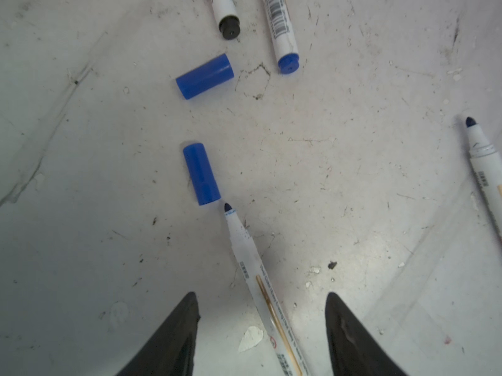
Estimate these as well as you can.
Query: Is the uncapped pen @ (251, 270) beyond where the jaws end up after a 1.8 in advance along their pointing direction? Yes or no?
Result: No
